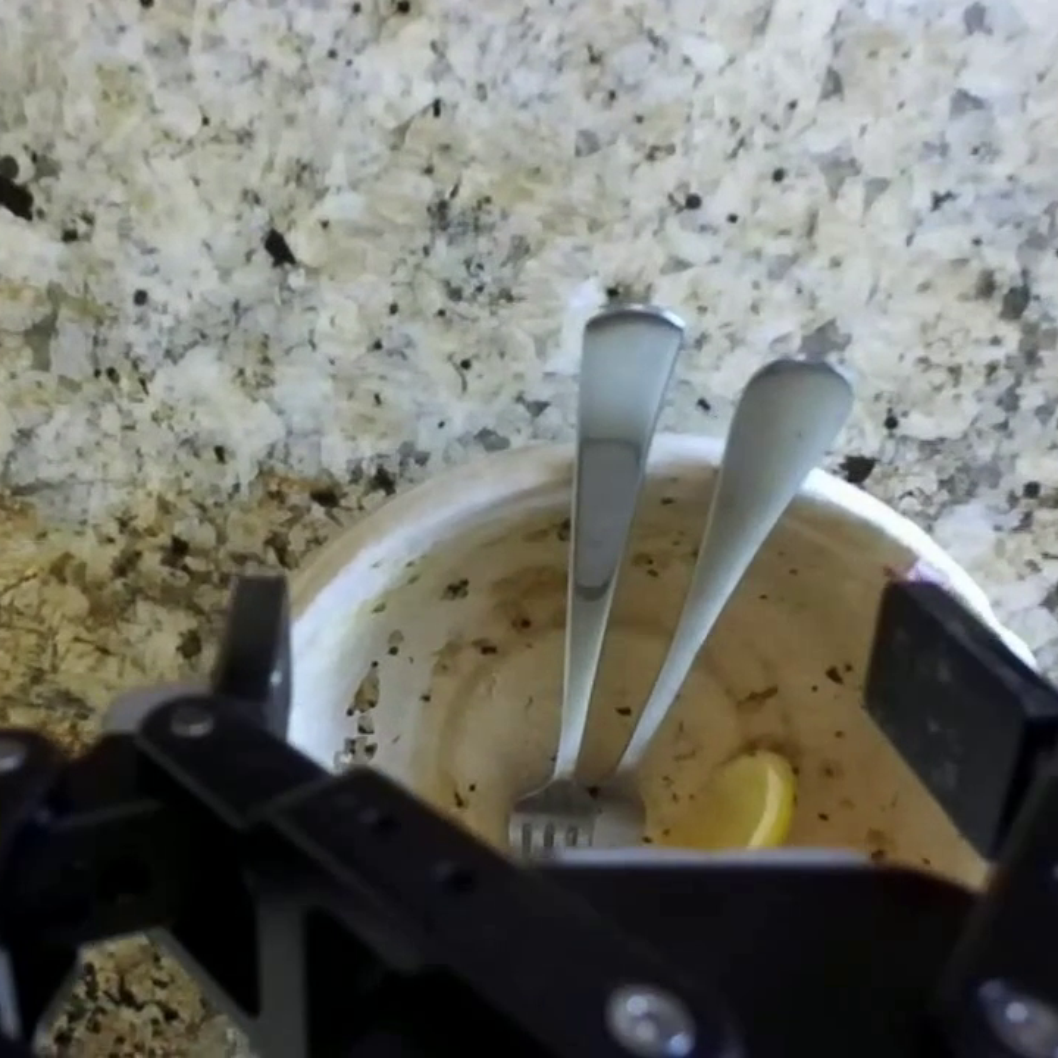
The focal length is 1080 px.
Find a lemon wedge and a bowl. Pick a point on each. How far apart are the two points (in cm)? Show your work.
Lemon wedge: at (739, 813), depth ≈ 30.7 cm
Bowl: at (432, 589), depth ≈ 29.0 cm
Offset in the image plane ≈ 10.9 cm
Depth offset = 30.7 - 29.0 = 1.7 cm
Distance = √(offset in the image plane² + depth offset²) = √(10.9² + 1.7²) = 11.0 cm
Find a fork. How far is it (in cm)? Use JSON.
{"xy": [635, 332], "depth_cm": 21.0}
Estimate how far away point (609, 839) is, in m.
0.311
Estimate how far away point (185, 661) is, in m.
0.327
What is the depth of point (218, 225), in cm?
29.4
